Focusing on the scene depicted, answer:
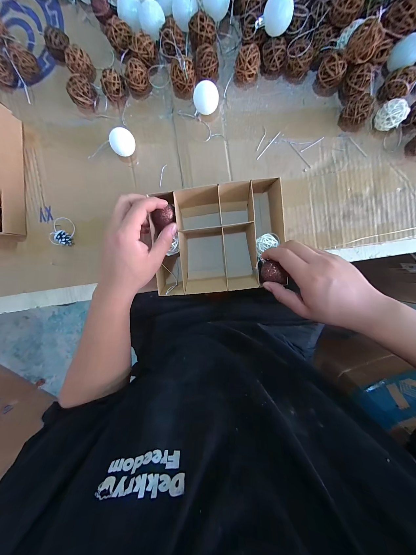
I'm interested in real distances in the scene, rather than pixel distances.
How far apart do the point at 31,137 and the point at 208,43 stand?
1.118ft

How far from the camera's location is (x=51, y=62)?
338 millimetres

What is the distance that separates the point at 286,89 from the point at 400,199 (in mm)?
258

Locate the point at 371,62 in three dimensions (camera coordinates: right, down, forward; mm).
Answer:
(236, -309, 281)

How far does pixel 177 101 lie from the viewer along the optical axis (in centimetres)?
32.4

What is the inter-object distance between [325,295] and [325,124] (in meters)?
0.289

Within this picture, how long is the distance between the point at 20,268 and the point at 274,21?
0.571 meters

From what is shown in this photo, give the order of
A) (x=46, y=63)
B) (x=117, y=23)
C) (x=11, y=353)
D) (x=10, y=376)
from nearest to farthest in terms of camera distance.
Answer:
1. (x=117, y=23)
2. (x=46, y=63)
3. (x=10, y=376)
4. (x=11, y=353)

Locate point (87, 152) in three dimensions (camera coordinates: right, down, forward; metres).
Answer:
(-0.214, -0.221, 0.345)

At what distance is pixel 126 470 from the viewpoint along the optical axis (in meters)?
0.183

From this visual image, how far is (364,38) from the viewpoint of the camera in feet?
0.827

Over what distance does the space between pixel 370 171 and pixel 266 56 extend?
239mm

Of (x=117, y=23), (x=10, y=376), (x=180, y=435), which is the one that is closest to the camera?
(x=180, y=435)

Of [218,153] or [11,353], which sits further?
[11,353]

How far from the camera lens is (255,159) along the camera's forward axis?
32.8cm

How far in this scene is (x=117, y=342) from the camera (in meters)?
0.310

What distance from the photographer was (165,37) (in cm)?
29.2

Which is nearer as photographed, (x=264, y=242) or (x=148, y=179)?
(x=264, y=242)

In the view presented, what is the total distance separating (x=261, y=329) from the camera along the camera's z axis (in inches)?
15.77

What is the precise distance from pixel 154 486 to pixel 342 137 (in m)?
0.510

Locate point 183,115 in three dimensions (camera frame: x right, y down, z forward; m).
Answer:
(-0.040, -0.271, 0.326)

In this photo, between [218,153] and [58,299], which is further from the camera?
[58,299]

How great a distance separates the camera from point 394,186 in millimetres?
318
